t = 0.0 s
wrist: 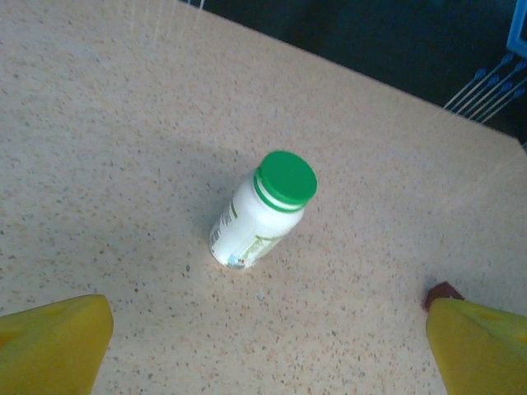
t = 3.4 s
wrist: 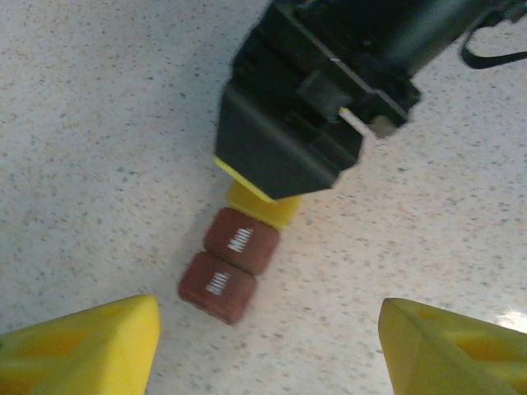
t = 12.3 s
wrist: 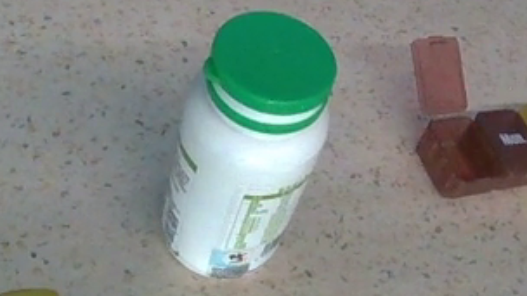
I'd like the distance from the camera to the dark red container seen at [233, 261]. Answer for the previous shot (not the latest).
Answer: The dark red container seen at [233, 261] sits about 17.6 centimeters away.
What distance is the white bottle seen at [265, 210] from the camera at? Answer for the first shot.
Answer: Its depth is about 20.3 centimeters.
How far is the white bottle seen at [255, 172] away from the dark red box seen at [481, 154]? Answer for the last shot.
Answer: I'd say 14.8 centimeters.
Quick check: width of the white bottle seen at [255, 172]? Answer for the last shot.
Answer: Best guess: 4.6 centimeters.
